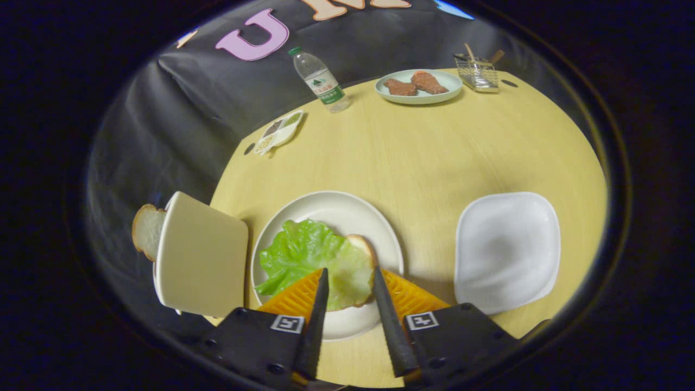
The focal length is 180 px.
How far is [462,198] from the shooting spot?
186mm

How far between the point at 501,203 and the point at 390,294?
16.9 cm

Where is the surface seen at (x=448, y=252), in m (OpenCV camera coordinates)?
(0.101, 0.061, 0.163)

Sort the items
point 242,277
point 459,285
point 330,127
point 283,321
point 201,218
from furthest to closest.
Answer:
point 330,127
point 242,277
point 201,218
point 459,285
point 283,321

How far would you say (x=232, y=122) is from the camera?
659mm

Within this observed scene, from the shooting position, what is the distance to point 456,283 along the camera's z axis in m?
0.14

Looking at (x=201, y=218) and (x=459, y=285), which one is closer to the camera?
(x=459, y=285)

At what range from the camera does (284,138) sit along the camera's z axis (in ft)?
1.37

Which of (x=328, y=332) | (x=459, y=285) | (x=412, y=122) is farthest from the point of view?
(x=412, y=122)

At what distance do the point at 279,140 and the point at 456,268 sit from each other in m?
0.49

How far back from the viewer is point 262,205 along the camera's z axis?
0.34m

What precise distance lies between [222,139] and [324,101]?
68.1cm

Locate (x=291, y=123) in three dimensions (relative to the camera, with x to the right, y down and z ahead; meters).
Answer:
(-0.182, -0.271, 0.459)

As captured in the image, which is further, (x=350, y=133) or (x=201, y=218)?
(x=350, y=133)

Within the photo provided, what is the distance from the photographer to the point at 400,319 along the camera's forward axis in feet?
0.24

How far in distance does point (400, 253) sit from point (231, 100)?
964 millimetres

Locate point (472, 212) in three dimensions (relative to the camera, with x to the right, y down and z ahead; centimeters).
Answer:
(13.0, 1.2, 16.4)

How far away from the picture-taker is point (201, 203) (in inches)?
8.45

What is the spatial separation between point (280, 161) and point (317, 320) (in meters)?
0.40

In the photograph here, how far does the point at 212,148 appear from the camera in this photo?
63.5 cm

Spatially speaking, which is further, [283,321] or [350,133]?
[350,133]

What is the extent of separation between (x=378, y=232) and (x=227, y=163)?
90.6 cm

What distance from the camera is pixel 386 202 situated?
0.23m
